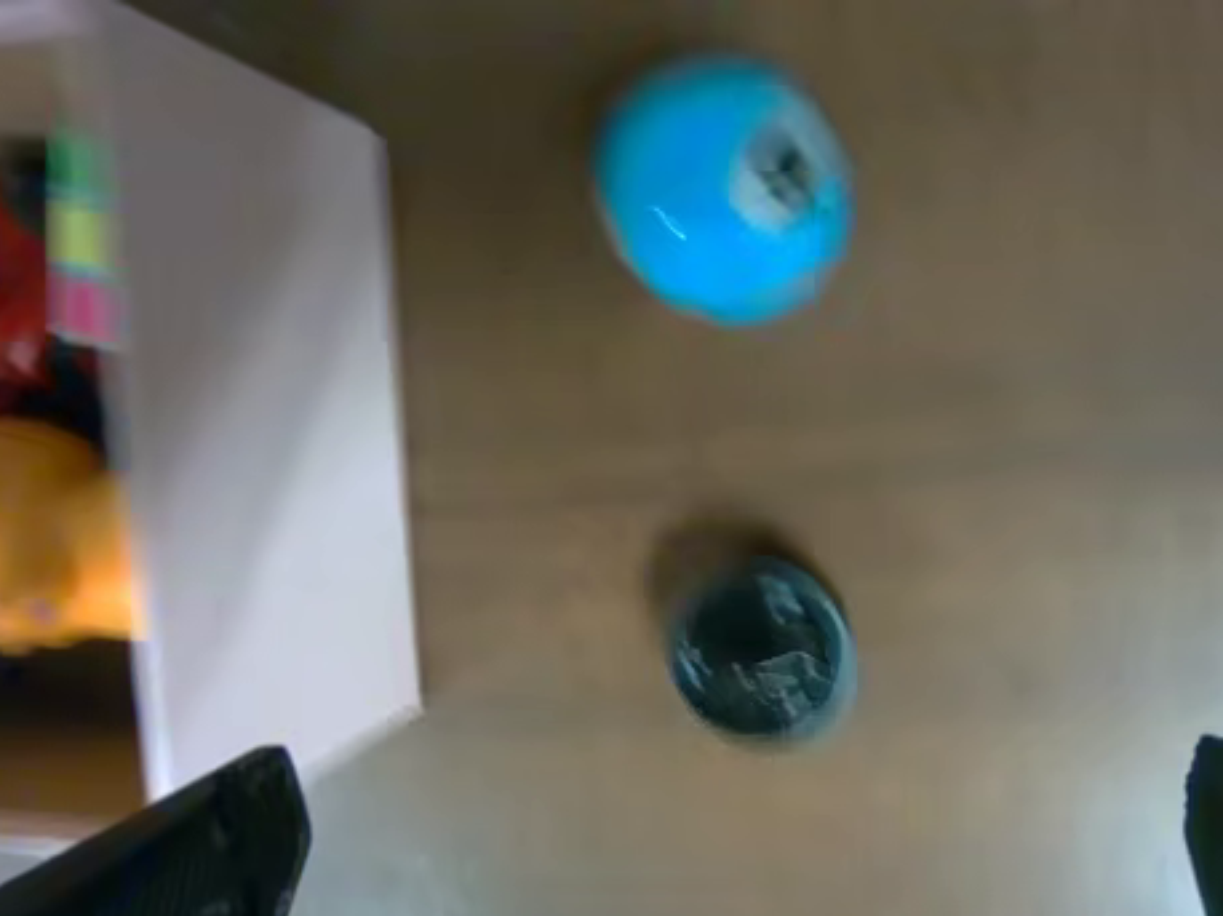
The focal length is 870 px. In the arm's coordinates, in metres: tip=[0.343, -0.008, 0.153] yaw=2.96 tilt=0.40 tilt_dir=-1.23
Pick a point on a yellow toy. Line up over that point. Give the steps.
Yellow toy: pixel (1, 524)
Where the gripper would land: (841, 553)
Gap right in the picture ~ -0.229 m
Gap up in the picture ~ 0.010 m
Picture right, in the arm's axes = (cos(yaw), sin(yaw)) = (cos(2.96), sin(2.96)) = (-0.984, 0.181)
Picture up, in the arm's axes = (-sin(yaw), cos(yaw)) = (-0.181, -0.984)
Move = gap right * picture right + gap up * picture up = -0.229 * (-0.984, 0.181) + 0.010 * (-0.181, -0.984) = (0.224, -0.051) m
Goal = tip + move = (0.343, -0.008) + (0.224, -0.051) = (0.567, -0.059) m
Distance to move = sqrt(0.224**2 + (-0.051)**2) = 0.230 m
Lined up before moving (within 0.02 m)? 0.230 >= 0.02, so no
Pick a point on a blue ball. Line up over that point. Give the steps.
Blue ball: pixel (719, 164)
Where the gripper would land: (841, 553)
Gap right in the picture ~ -0.024 m
Gap up in the picture ~ 0.097 m
Picture right, in the arm's axes = (cos(yaw), sin(yaw)) = (cos(2.96), sin(2.96)) = (-0.984, 0.181)
Picture up, in the arm's axes = (-sin(yaw), cos(yaw)) = (-0.181, -0.984)
Move = gap right * picture right + gap up * picture up = -0.024 * (-0.984, 0.181) + 0.097 * (-0.181, -0.984) = (0.006, -0.100) m
Goal = tip + move = (0.343, -0.008) + (0.006, -0.100) = (0.349, -0.108) m
Distance to move = sqrt(0.006**2 + (-0.100)**2) = 0.100 m
Lined up before moving (within 0.02 m)? 0.100 >= 0.02, so no
